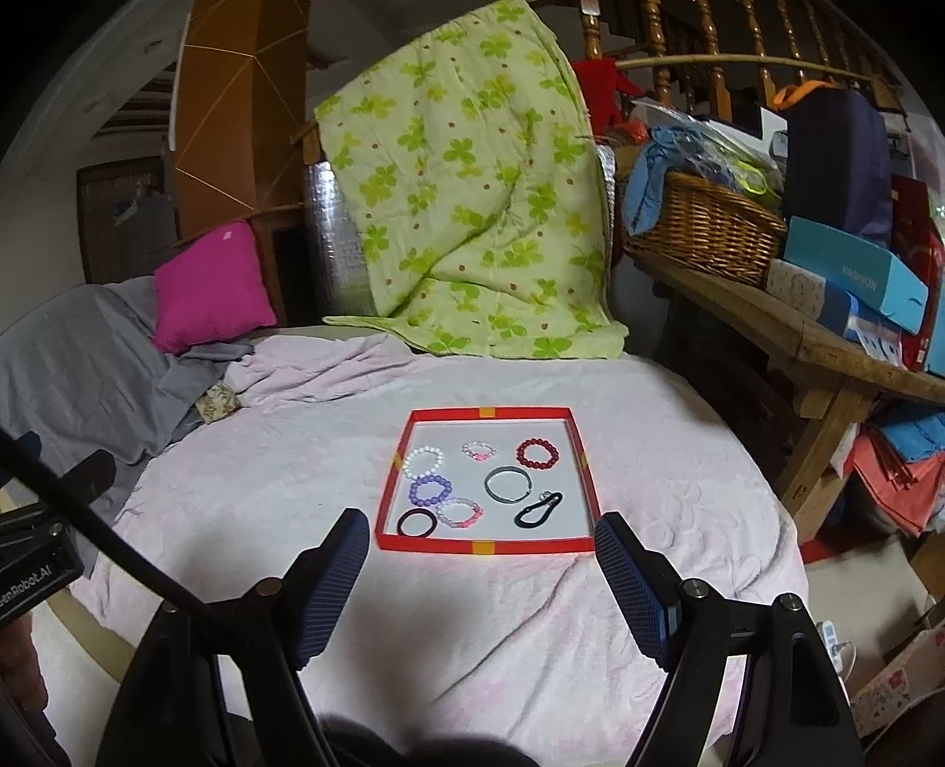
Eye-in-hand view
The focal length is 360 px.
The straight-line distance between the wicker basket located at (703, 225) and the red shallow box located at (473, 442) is 65.6 centimetres.
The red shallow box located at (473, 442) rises 3.4 centimetres from the bed.
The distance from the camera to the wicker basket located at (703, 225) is 58.1 centimetres.
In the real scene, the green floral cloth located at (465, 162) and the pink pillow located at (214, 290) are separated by 78.3 centimetres, point to point.
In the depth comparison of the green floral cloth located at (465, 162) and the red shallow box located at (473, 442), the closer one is the red shallow box.
